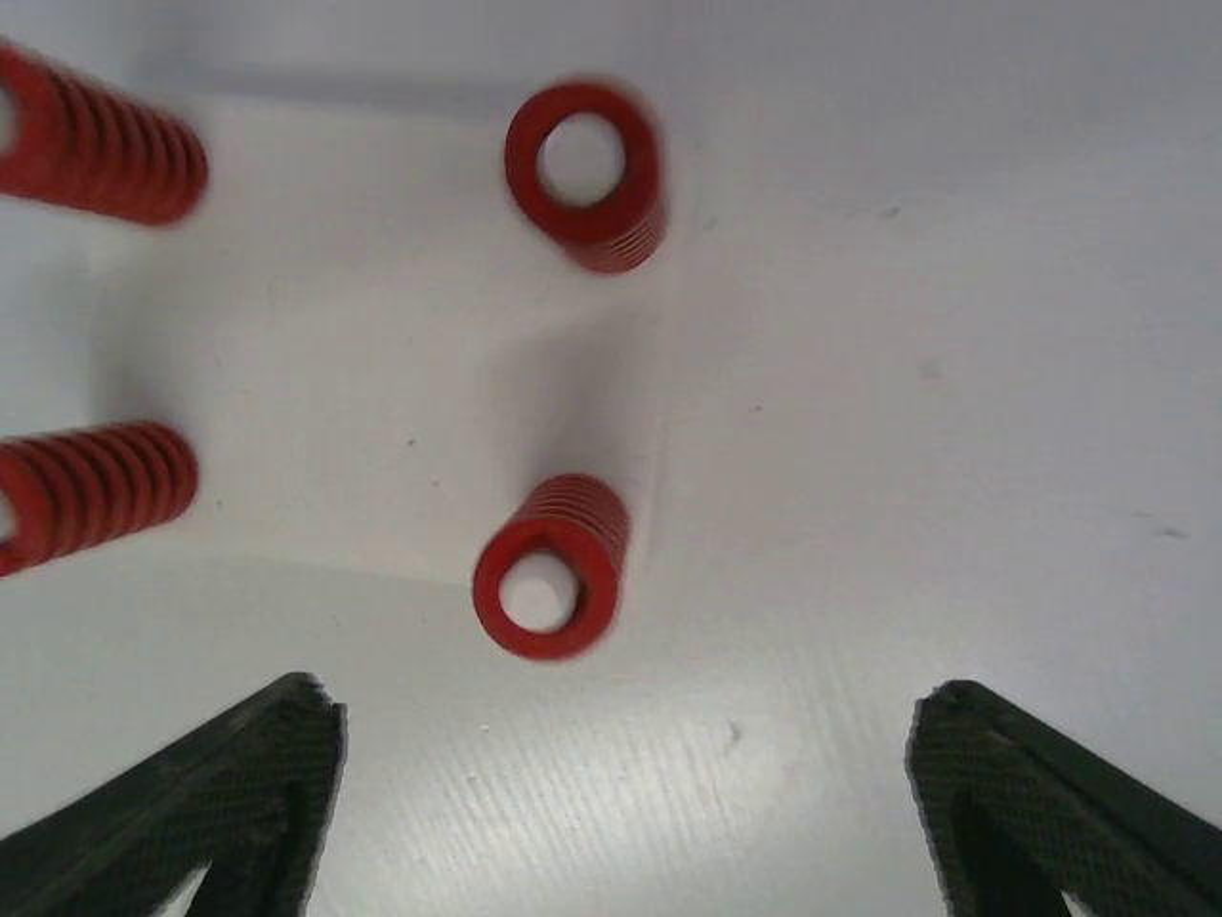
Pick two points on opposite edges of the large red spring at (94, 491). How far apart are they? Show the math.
Physical size: about 2.7 cm
Edges: (86, 430), (102, 542)
Size in pixels = sqrt((102 - 86)^2 + (542 - 430)^2) = 113 px
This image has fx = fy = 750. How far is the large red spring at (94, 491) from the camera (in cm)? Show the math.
Depth = focal length * physical size / size in pixels = 750 * 2.7 / 113 = 17.9 cm
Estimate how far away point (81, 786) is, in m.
0.234
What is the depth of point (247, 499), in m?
0.214
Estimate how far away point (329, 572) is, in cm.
22.0
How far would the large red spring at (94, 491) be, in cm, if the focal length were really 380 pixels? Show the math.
Depth = focal length * physical size / size in pixels = 380 * 2.7 / 113 = 9.1 cm
